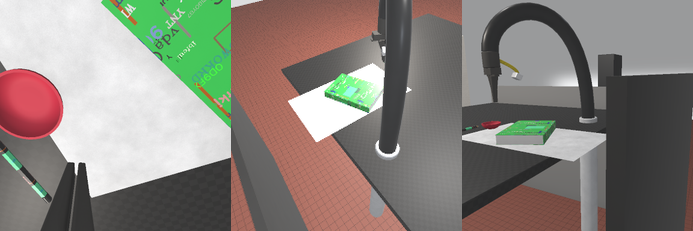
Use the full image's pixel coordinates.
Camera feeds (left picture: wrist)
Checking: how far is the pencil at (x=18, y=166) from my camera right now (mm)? 277 millimetres
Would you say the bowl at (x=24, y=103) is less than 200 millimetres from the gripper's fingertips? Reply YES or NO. YES
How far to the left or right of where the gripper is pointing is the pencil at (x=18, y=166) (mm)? left by 93 millimetres
